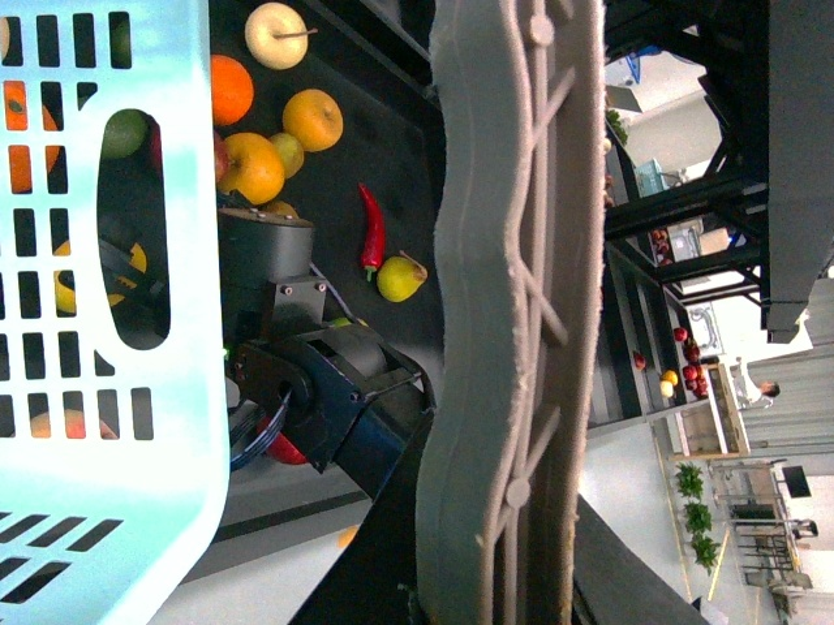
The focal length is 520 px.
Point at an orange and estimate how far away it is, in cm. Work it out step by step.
Pixel: (236, 107)
Edge pixels: (232, 59), (232, 123)
Size in the image = 123 - 59 = 64 px
True size: about 6.9 cm
Depth = focal length * true size / size in the image = 520 * 6.9 / 64 = 56.1 cm
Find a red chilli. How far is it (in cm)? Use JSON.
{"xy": [372, 259], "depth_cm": 78.3}
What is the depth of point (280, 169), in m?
0.607
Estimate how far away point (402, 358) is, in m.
0.318
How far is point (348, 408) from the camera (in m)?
0.271
